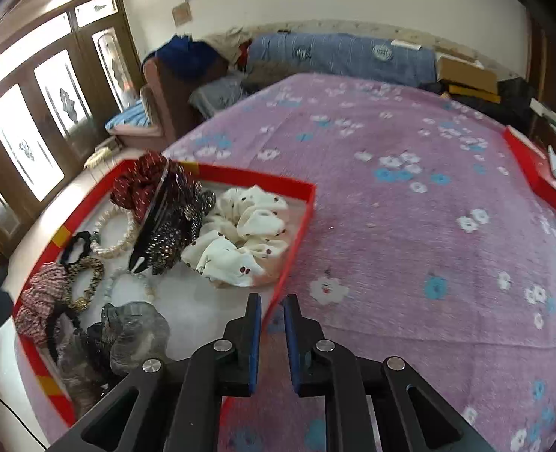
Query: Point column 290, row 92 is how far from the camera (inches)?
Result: about 17.4 inches
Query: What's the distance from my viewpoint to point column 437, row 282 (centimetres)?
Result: about 14.8 centimetres
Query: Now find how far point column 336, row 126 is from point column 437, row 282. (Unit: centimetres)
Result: about 26.2 centimetres
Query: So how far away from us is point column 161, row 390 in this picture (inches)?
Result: about 2.0 inches
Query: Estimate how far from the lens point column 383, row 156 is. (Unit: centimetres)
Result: about 26.0 centimetres
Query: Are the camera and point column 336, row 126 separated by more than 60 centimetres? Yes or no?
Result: no
